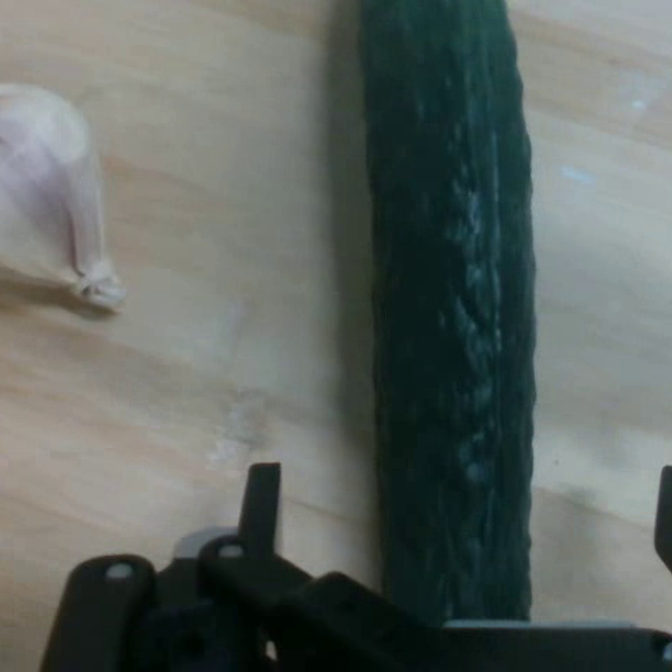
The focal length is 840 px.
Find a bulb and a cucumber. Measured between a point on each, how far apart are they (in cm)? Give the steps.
Bulb: pixel (10, 189), depth: about 19.2 cm
Cucumber: pixel (452, 310), depth: about 19.4 cm
Difference across the image: about 10.4 cm
Depth difference = 19.4 - 19.2 = 0.2 cm
Total distance = sqrt(difference across the image^2 + depth difference^2) = sqrt(10.4^2 + 0.2^2) = 10.4 cm
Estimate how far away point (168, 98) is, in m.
0.23
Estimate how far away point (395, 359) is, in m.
0.20
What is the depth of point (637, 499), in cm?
22.3
